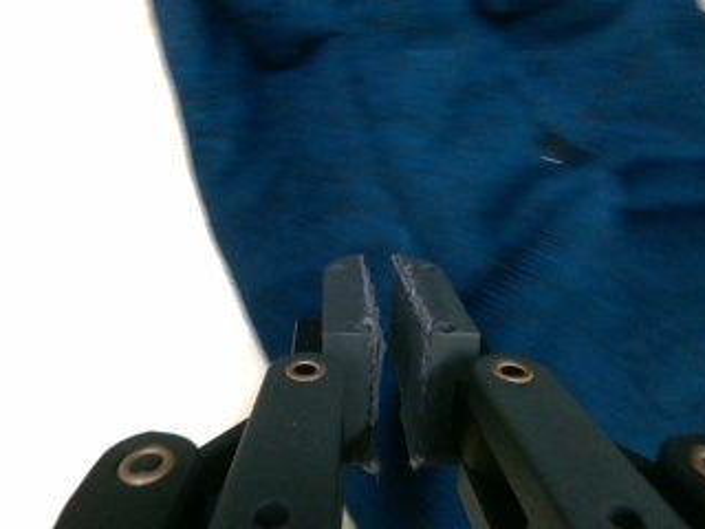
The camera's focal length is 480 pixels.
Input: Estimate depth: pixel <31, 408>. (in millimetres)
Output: 142
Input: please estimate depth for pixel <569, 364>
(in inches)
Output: 5.5
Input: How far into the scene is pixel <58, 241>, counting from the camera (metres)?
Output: 0.156
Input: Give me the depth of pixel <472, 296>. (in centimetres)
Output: 14.4
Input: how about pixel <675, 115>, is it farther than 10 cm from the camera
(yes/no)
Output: Yes
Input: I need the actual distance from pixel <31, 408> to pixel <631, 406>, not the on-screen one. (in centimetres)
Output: 17.8
